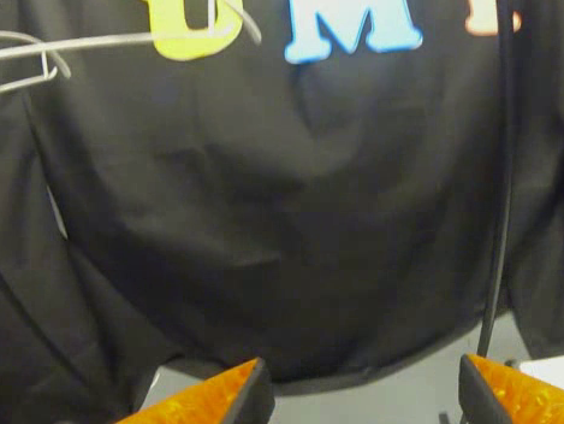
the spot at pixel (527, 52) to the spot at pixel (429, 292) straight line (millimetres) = 862
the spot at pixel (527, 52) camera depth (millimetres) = 843
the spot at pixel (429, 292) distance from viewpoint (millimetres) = 1076
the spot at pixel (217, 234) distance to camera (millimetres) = 1069
